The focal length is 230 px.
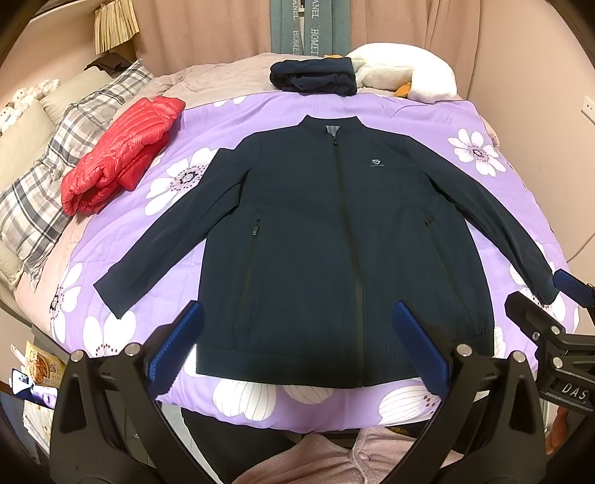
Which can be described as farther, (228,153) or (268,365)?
(228,153)

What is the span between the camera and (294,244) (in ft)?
1.286

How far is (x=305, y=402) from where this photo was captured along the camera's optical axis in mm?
259

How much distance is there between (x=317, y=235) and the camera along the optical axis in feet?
1.313

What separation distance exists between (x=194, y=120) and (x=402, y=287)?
33.44 inches

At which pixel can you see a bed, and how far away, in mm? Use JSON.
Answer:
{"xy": [231, 80], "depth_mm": 887}

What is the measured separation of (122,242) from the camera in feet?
1.438

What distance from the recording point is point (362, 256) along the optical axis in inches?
14.39

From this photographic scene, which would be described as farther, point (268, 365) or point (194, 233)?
point (194, 233)

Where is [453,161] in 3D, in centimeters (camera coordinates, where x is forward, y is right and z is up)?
(56.1, 47.5, 23.5)

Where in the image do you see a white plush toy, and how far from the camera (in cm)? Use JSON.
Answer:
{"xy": [405, 75], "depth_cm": 64.9}

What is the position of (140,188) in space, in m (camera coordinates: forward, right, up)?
(0.552, -0.465, 0.144)

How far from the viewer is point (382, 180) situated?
0.470m

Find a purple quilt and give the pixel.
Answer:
(503, 137)

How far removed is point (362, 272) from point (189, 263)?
1.011ft

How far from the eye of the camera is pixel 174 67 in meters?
1.080

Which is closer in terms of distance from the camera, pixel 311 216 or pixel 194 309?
pixel 194 309

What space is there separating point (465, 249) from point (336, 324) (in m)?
0.280

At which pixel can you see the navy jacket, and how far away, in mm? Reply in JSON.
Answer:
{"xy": [334, 238], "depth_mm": 393}

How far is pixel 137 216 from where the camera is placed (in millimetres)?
486

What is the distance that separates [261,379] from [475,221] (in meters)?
0.498
